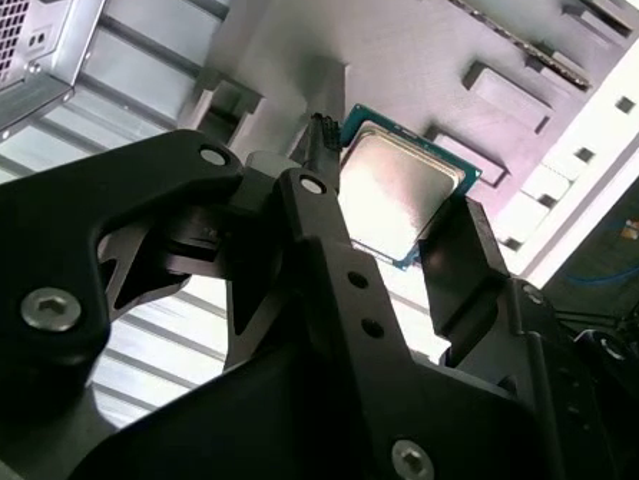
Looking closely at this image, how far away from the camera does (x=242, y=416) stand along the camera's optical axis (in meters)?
0.070

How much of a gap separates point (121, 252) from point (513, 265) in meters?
0.365

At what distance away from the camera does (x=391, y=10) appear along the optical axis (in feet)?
1.067

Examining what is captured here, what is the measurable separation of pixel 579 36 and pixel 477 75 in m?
0.066

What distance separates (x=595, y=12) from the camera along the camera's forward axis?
11.94 inches

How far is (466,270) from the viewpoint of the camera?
14.1 cm

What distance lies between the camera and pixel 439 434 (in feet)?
0.240

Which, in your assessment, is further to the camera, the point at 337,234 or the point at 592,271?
the point at 592,271

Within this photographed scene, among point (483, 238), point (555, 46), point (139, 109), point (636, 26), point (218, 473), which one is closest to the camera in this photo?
point (218, 473)

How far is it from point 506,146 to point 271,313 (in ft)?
0.985

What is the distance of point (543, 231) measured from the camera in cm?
40.2

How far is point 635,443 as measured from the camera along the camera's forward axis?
104 mm

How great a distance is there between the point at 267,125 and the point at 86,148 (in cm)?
12.2

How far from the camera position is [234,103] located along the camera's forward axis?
0.347 m

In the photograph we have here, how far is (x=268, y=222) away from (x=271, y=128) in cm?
25.9

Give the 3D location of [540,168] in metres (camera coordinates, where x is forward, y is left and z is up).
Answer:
(0.378, -0.151, 0.049)

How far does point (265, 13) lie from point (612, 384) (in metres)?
0.287

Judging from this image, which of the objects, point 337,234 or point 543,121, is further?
point 543,121

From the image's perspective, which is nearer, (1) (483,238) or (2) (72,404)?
(2) (72,404)

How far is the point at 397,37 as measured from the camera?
0.333m

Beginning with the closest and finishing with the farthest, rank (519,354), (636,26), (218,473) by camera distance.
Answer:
(218,473) < (519,354) < (636,26)

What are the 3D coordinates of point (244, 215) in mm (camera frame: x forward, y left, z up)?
(112, 15, 5)

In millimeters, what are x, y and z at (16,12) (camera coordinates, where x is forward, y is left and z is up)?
(268, 142, 107)
